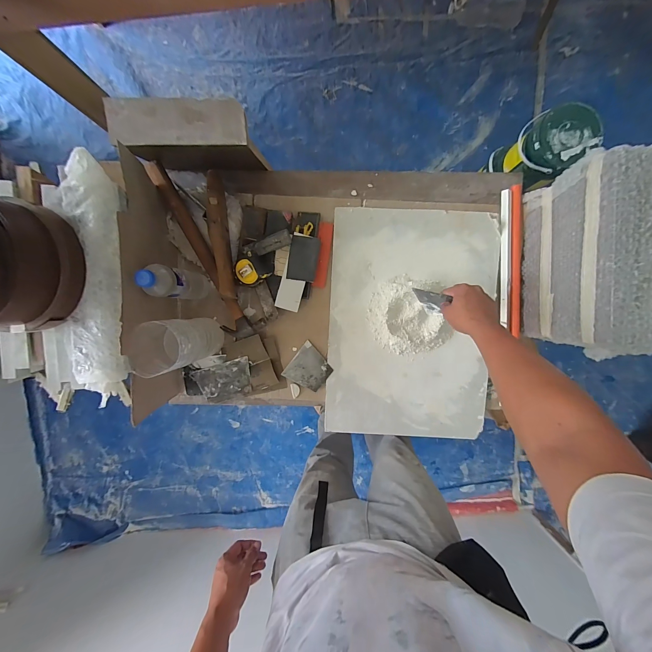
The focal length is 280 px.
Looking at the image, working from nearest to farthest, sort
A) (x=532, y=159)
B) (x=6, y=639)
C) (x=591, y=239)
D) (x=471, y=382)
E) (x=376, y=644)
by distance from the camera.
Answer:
(x=376, y=644), (x=591, y=239), (x=471, y=382), (x=532, y=159), (x=6, y=639)

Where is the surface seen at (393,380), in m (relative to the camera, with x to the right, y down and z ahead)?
(0.173, 0.140, 0.719)

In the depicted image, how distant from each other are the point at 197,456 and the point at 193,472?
0.086 metres

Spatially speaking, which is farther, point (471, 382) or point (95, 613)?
point (95, 613)

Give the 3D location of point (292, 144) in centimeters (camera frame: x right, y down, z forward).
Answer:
(-13.8, -75.3, 116.5)

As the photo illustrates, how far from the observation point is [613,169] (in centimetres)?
45.5

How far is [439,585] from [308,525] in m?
0.373

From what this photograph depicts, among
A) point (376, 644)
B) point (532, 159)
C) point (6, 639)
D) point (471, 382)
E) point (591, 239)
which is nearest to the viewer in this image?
point (376, 644)

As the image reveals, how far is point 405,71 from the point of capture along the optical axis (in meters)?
1.158

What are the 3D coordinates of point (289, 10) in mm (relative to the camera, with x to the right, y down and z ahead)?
(-148, -1299, 1155)

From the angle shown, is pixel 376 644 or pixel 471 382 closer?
pixel 376 644

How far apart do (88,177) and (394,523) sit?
0.789m

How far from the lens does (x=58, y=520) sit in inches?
51.49

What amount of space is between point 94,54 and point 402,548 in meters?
1.956

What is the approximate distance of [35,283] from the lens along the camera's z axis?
428mm

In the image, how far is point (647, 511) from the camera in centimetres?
19.7

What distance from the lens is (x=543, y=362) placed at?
0.371 metres

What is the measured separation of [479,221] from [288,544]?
32.76 inches

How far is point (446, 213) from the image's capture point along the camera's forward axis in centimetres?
68.5

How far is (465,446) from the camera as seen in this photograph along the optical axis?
128.7 centimetres

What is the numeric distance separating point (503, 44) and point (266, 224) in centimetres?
135.3

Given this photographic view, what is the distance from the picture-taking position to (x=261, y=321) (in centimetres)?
67.5

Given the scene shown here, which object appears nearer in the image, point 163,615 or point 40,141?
point 40,141
